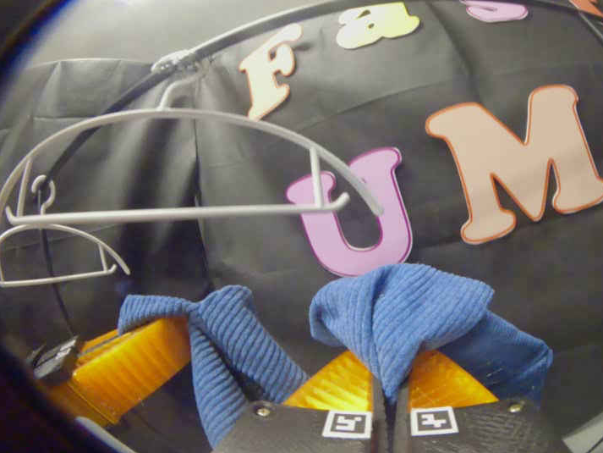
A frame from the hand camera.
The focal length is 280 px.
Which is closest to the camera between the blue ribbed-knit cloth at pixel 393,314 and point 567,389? the blue ribbed-knit cloth at pixel 393,314
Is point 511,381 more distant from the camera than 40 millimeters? yes
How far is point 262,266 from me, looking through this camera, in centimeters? about 68.5 centimeters
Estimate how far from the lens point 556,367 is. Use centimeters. about 31.0 centimeters
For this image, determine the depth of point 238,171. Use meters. about 0.724 meters
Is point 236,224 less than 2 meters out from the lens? yes
